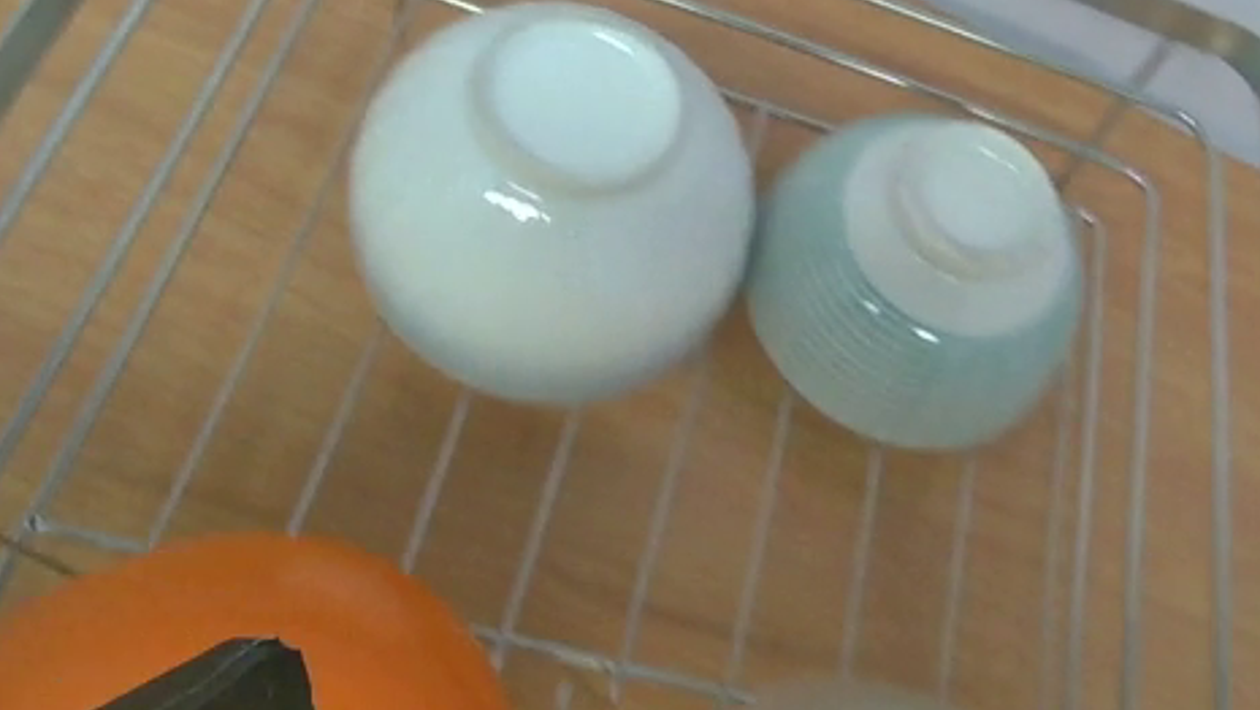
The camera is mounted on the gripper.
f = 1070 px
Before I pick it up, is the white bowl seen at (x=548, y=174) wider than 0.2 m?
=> Nope
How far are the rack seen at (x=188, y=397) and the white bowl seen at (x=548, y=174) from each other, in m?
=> 0.130
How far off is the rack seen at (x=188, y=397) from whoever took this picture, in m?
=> 0.303
